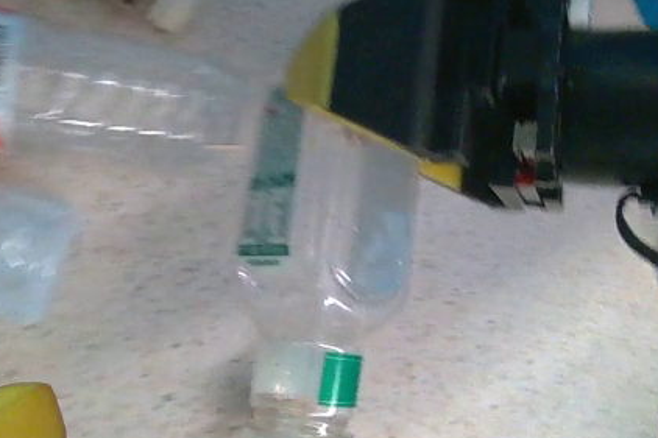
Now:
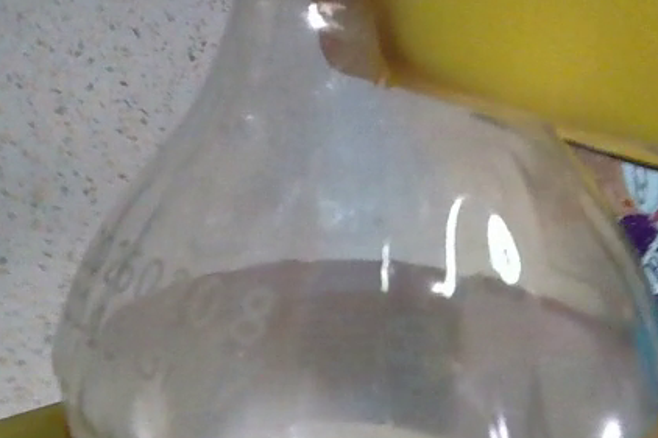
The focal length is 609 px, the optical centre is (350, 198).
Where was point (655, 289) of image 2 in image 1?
out of view
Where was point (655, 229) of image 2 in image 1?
out of view
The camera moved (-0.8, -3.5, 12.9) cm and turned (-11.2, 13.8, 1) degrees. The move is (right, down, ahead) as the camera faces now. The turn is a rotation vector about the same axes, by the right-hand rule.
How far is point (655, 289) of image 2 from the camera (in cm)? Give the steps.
Same point in image 1: out of view, so can't triangulate
Estimated depth ≈ 51.1 cm
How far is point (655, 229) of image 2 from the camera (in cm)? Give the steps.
Same point in image 1: out of view, so can't triangulate
Estimated depth ≈ 53.9 cm
